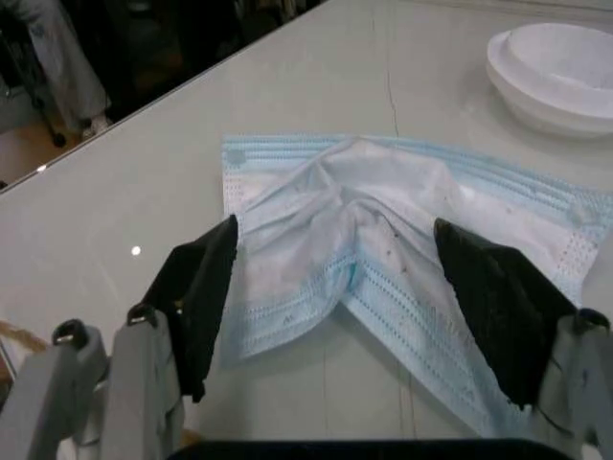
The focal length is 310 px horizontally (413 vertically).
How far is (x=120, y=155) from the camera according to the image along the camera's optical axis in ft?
0.591

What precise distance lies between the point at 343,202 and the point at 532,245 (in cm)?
8.1

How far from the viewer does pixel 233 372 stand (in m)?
0.107

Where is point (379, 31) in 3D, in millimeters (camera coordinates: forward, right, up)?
(272, 66, 131)

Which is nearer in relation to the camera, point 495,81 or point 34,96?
point 495,81

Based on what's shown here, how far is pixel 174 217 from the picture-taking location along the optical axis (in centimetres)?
14.7

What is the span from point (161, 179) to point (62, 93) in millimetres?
1769

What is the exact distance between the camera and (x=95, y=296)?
12.3cm

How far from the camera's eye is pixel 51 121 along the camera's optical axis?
1745mm

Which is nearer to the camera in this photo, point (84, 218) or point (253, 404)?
point (253, 404)

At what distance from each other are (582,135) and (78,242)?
25.5 centimetres

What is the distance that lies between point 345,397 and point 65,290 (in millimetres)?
116

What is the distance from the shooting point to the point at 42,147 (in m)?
1.677

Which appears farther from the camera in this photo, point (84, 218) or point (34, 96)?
point (34, 96)

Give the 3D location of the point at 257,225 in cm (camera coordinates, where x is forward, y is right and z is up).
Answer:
(14.5, -2.2, 0.2)

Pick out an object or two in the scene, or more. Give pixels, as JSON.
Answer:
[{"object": "crumpled face mask", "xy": [383, 259]}]

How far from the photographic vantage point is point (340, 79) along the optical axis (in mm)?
221

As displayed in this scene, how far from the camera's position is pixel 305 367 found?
0.105 meters
